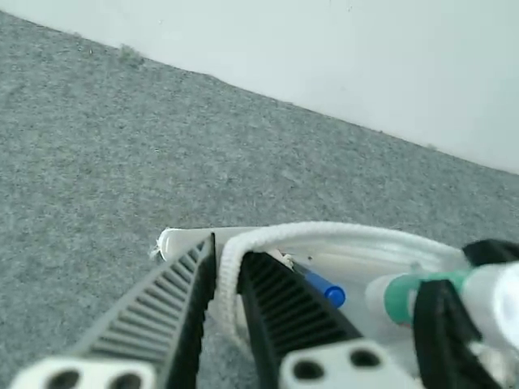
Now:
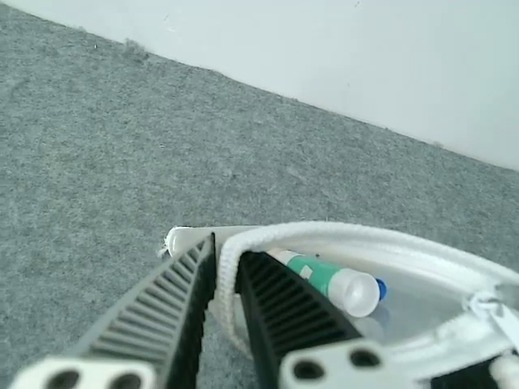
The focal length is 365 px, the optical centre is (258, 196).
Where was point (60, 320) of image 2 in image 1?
[56, 325]
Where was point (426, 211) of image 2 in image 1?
[420, 213]
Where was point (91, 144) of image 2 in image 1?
[86, 149]
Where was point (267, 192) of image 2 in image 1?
[262, 195]
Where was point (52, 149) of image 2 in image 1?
[47, 154]
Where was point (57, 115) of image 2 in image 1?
[53, 120]
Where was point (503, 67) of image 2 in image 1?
[496, 70]
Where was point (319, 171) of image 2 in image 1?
[314, 174]
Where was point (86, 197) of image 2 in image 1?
[81, 202]
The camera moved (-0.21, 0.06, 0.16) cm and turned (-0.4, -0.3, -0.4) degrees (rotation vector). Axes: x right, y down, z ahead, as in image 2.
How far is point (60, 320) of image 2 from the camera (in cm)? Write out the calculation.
Match in image 1: (56, 325)
Lens distortion: small
Without the rotation = (56, 325) rotated by (0.4, 0.3, 0.4) degrees = (58, 320)
Disparity in x = 58 − 60 = -2 px, too small to triangulate
Depth ≈ 24.1 cm
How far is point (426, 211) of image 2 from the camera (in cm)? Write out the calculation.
Match in image 1: (420, 213)
Lens distortion: small
Without the rotation = (420, 213) rotated by (0.4, 0.3, 0.4) degrees = (422, 212)
Disparity in x = 422 − 426 = -4 px, too small to triangulate
Depth ≈ 35.7 cm
